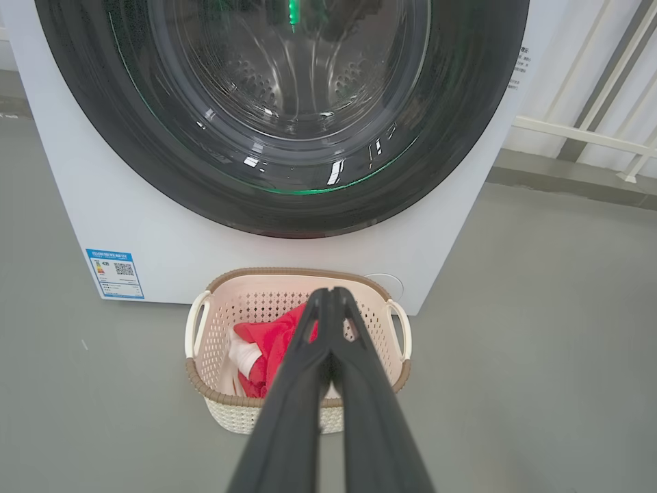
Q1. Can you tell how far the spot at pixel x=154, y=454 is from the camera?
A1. 444 mm

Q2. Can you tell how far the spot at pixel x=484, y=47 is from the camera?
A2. 356 mm

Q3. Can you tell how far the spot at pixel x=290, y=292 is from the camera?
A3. 586 mm

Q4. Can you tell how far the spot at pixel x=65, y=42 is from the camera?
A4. 336 mm

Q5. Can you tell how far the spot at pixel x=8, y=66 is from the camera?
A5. 1295 mm

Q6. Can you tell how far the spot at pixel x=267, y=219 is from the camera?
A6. 470 mm

